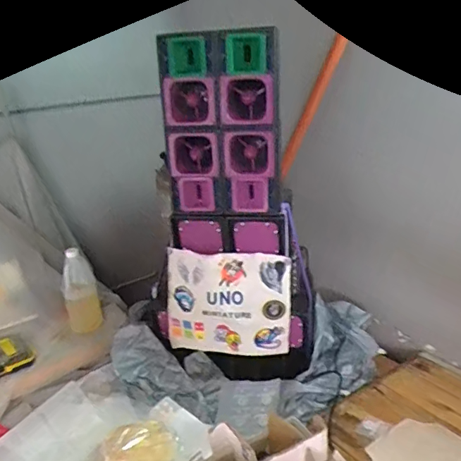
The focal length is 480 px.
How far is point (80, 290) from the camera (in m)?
1.234
